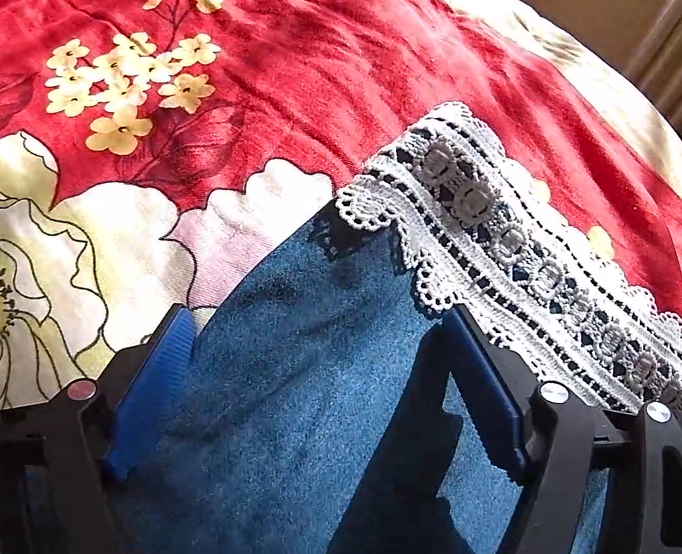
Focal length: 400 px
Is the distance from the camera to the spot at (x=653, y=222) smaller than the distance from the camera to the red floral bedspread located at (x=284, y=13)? Yes
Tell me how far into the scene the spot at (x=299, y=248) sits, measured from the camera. Roughly 112 millimetres
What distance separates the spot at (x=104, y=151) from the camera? Roughly 137 millimetres
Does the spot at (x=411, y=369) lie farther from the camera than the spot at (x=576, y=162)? No
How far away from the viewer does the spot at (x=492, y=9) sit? Roughly 259 millimetres
